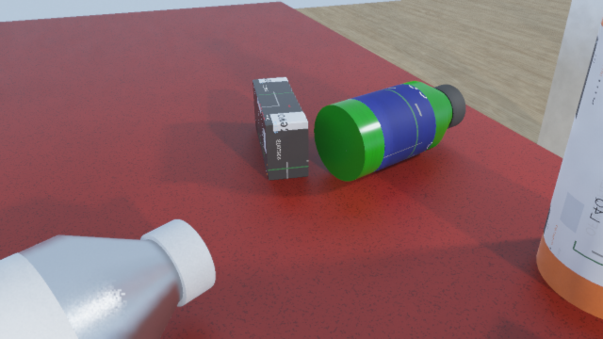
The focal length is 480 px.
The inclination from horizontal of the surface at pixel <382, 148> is 86 degrees.
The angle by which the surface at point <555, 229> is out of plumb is 0 degrees.
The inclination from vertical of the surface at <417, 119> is 28 degrees.
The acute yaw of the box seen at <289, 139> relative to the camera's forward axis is 10 degrees.
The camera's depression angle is 29 degrees.
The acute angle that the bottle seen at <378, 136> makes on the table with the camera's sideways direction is 36 degrees.
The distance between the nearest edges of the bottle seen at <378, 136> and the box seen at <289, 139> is 7 mm.
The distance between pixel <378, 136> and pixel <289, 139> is 51 mm.
